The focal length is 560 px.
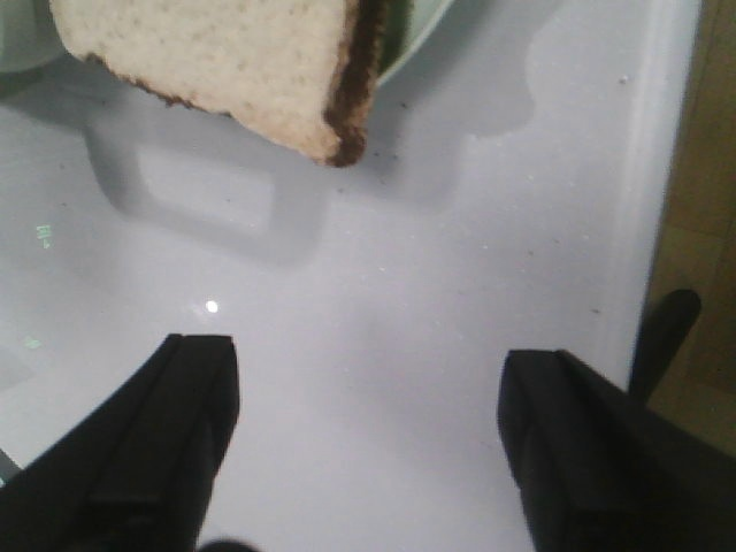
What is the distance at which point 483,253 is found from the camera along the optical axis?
0.575 feet

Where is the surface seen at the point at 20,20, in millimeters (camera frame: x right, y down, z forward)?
(-129, -85, 210)

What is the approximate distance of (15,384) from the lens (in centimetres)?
53.2

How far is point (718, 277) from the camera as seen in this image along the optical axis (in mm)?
823

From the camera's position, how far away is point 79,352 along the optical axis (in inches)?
15.98

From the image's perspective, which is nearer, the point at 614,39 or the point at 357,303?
the point at 614,39

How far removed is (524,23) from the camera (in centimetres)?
14.8

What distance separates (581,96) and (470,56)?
33 millimetres

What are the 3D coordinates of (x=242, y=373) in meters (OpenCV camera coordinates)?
(-0.063, 0.061, 0.281)

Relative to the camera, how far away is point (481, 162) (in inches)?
6.54

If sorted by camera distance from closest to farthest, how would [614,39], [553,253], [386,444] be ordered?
[614,39], [553,253], [386,444]

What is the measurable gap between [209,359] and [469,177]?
100 millimetres

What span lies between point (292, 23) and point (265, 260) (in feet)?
0.389

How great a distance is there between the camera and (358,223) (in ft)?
0.668

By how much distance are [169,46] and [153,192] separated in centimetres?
12.1

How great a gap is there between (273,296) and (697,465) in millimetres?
194

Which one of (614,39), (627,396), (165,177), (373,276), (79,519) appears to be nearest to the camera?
(79,519)

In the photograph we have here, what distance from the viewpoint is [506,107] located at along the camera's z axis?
0.157 meters

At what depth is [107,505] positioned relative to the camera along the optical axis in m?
0.068

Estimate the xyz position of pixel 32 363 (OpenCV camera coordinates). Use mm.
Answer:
(-284, 96, 481)

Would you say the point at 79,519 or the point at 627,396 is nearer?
the point at 79,519

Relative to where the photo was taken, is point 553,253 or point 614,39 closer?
point 614,39

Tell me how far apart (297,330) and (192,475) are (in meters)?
0.164
